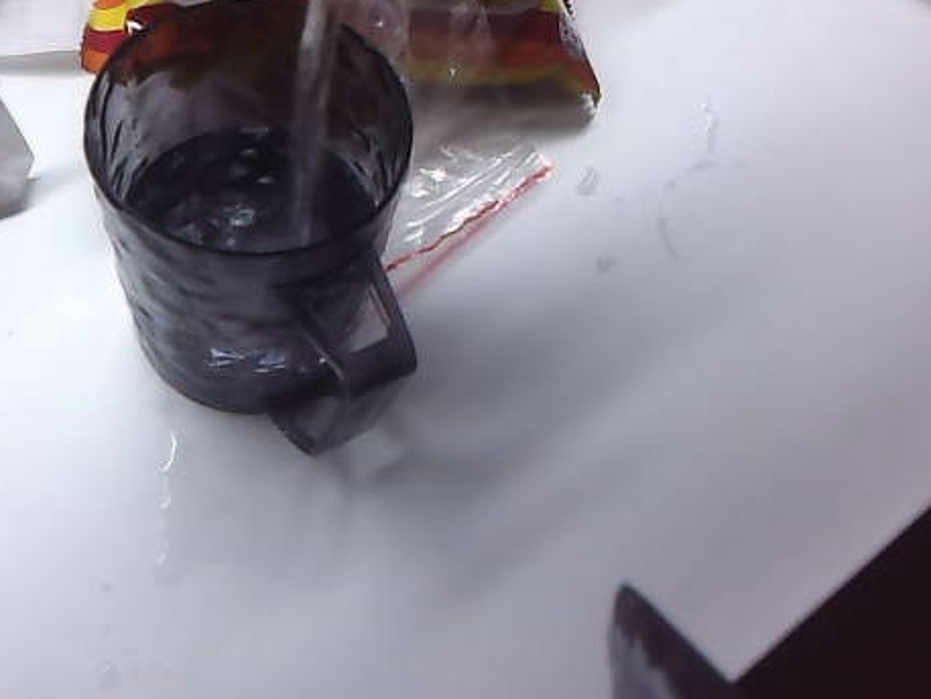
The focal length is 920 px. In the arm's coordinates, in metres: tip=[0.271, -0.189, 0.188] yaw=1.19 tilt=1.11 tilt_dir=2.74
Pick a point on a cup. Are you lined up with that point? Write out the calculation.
Cup: pixel (246, 228)
Where the gripper would land, going straight down: below the picture
Offset right in the picture ≈ -0.013 m
Offset up in the picture ≈ 0.138 m
Picture right, in the arm's axes = (cos(yaw), sin(yaw)) = (cos(1.19), sin(1.19)) = (0.372, 0.928)
Picture up, in the arm's axes = (-sin(yaw), cos(yaw)) = (-0.928, 0.372)
Move = offset right × picture right + offset up × picture up = -0.013 × (0.372, 0.928) + 0.138 × (-0.928, 0.372) = (-0.133, 0.039) m
Target = tip + move = (0.271, -0.189) + (-0.133, 0.039) = (0.138, -0.150) m
Distance to move = √((-0.133)² + 0.039²) = 0.139 m
Lined up (within 0.02 m)? 0.139 ≥ 0.02, so no
